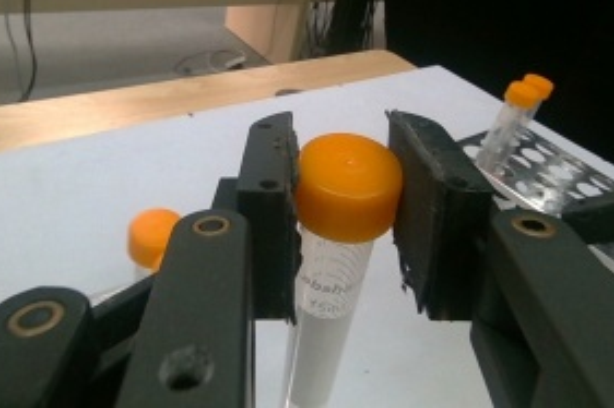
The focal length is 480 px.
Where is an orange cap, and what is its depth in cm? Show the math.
Pixel: (151, 223)
Edge pixels: (137, 262), (159, 207)
Apparent span = √((159 - 137)² + (262 - 207)²) = 59 px
Real span ≈ 2.1 cm
Depth = focal length · real span / apparent span = 480 · 2.1 / 59 = 17.1 cm
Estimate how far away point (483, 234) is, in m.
0.079
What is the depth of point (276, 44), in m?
2.022
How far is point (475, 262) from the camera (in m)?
0.080
